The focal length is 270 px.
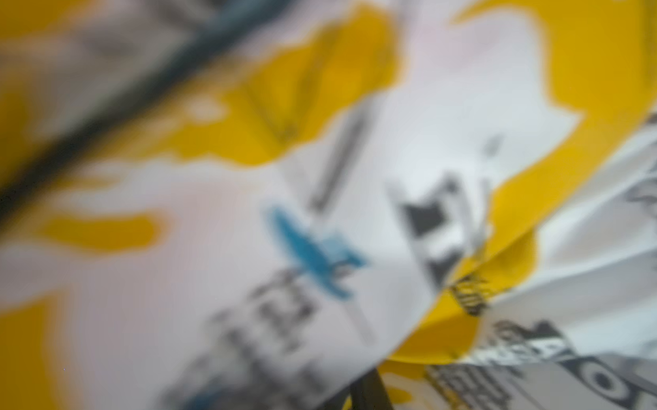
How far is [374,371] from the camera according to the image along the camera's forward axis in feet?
0.248

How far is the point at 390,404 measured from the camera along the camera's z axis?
6.5 centimetres

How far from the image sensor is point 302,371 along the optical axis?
7.3 centimetres

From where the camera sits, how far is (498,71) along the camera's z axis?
0.196ft

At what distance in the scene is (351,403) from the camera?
71mm

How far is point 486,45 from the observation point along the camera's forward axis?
5.8cm

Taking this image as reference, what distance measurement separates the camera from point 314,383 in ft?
0.232
